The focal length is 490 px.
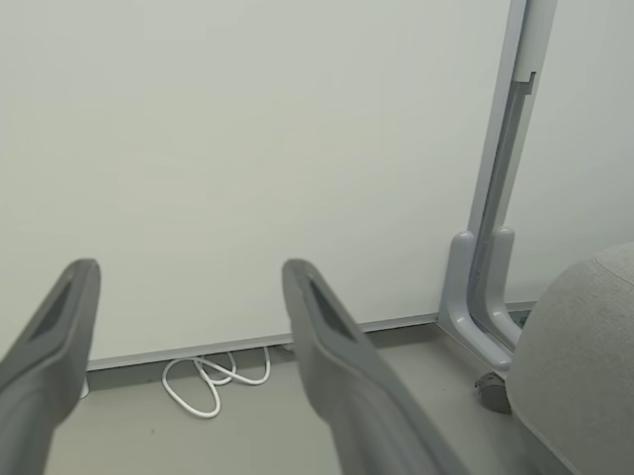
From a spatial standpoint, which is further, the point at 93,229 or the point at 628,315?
the point at 93,229

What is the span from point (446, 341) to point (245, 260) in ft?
1.539

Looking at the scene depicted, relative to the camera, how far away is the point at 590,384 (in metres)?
0.578

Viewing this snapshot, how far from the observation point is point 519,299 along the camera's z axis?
1051 mm

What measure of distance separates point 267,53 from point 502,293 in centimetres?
63.7

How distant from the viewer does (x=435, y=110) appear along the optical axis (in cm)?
79.7

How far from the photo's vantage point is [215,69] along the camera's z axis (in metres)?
0.642

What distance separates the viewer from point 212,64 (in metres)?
0.638

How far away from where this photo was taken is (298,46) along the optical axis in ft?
2.214

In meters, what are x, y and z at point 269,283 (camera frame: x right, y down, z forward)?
(-0.078, 0.078, 0.813)

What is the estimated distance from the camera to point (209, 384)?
834 millimetres

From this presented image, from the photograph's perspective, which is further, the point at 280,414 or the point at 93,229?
the point at 280,414

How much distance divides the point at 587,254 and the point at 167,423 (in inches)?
33.23

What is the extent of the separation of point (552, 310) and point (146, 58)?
59.1 cm

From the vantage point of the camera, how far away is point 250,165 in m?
0.717

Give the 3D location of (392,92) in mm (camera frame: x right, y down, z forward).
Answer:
(108, -215, 756)

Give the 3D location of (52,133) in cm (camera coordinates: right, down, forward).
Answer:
(-34.7, -14.0, 58.9)

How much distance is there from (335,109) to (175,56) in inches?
9.63

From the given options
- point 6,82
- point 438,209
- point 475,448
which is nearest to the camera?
point 6,82

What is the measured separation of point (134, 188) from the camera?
66.1 cm

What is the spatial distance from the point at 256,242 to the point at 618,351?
0.462m

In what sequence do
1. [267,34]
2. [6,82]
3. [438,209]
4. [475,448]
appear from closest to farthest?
[6,82] → [267,34] → [475,448] → [438,209]

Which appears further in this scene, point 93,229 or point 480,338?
point 480,338
